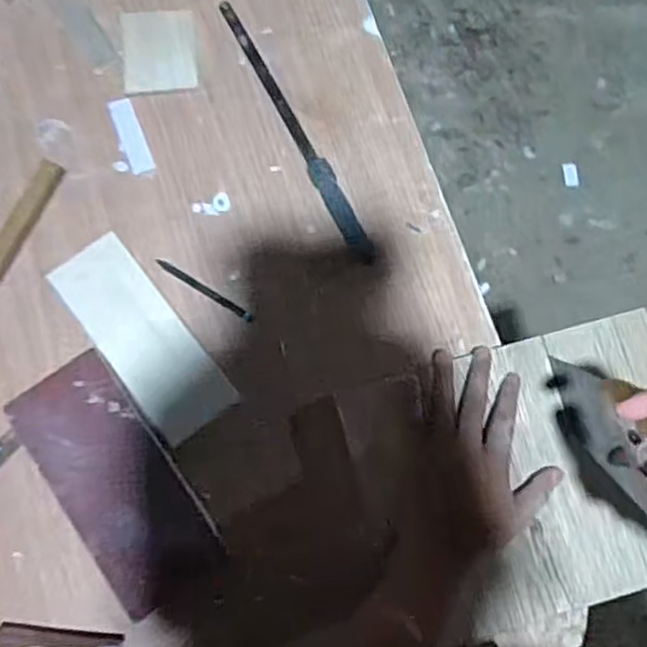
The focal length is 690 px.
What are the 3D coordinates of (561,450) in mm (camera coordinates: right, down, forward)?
(203, 108, 588)

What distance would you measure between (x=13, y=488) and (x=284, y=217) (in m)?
0.33

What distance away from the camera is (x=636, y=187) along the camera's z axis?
1.40 m

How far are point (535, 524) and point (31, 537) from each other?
1.365ft

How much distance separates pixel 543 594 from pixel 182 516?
0.30 meters

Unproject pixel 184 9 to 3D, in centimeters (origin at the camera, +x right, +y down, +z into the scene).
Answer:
(-13.8, -31.2, 66.8)

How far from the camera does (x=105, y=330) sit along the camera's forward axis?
60.1 cm

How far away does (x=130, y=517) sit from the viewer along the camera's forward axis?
581 millimetres

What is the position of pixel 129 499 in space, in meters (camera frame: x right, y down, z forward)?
(-0.161, 0.145, 0.583)

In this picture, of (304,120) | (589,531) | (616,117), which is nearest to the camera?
(589,531)

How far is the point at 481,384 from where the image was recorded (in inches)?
22.89

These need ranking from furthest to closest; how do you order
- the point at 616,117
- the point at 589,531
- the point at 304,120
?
the point at 616,117, the point at 304,120, the point at 589,531

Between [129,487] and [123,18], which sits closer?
[129,487]

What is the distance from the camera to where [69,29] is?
0.66 meters

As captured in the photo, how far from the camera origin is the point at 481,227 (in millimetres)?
1403

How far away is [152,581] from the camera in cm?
57.6

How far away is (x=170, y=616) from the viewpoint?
57.3 cm

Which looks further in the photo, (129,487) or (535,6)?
(535,6)

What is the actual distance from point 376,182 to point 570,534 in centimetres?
35.3

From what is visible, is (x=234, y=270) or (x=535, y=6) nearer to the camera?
(x=234, y=270)

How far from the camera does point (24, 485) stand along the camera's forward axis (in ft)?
1.92

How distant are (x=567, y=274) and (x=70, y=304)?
1049 mm

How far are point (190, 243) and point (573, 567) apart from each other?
43.3 cm
